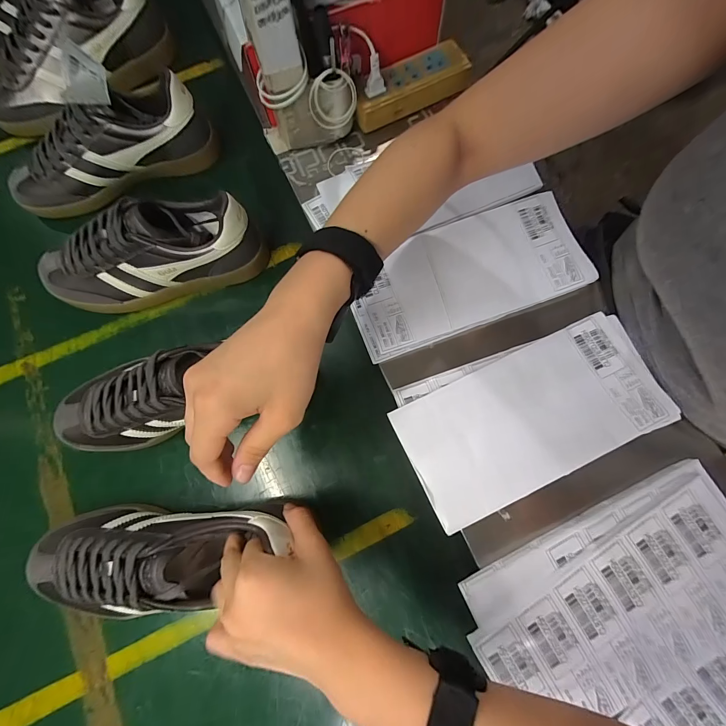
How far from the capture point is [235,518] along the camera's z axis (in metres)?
0.28

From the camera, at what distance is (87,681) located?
0.32m

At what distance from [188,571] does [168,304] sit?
0.30 m

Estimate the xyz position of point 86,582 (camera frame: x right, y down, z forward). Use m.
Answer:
(-0.234, 0.186, 0.279)

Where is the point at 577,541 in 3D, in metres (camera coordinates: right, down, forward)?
(0.196, 0.162, 0.300)

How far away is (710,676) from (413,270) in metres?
0.45

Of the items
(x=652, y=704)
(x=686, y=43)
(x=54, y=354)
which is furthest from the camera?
(x=54, y=354)

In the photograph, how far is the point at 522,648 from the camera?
27.2cm

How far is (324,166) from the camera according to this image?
0.43 metres

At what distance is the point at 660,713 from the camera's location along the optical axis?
275 mm

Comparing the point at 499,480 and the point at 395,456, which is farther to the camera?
the point at 395,456

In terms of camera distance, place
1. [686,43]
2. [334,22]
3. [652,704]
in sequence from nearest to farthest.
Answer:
[686,43] → [652,704] → [334,22]

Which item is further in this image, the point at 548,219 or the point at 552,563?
the point at 548,219

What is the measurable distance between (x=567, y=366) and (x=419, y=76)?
15.48 inches

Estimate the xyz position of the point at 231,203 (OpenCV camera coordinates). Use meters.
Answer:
(-0.137, -0.166, 0.343)

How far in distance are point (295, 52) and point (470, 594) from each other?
1.785ft

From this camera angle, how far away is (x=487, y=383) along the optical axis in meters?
0.33

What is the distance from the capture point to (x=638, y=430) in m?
0.31

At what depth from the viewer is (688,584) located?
283mm

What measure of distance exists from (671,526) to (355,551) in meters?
0.29

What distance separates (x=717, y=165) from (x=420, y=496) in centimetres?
32.7

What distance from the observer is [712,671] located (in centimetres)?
28.1

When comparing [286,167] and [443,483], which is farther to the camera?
[286,167]
